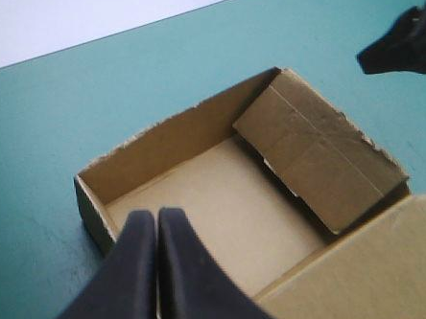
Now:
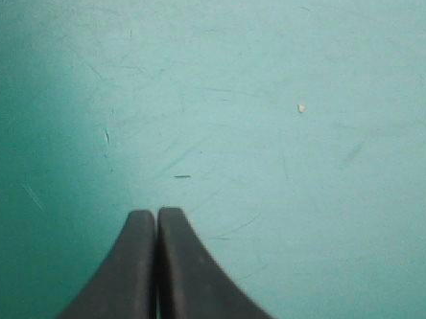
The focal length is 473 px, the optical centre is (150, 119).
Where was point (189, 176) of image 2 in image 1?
out of view
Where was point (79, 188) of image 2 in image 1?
out of view
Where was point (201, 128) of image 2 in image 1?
out of view
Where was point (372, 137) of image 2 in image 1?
out of view
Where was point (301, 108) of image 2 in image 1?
out of view
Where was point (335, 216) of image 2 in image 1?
out of view
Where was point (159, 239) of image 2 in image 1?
on the gripper
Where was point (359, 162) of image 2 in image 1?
out of view
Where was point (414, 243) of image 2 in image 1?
out of view
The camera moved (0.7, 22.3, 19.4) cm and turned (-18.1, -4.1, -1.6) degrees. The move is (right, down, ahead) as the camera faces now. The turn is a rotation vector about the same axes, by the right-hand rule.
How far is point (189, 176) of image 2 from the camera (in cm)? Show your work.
Same point in image 1: out of view, so can't triangulate
Depth ≈ 27.0 cm
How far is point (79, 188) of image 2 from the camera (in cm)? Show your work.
Same point in image 1: out of view, so can't triangulate
Depth ≈ 27.0 cm
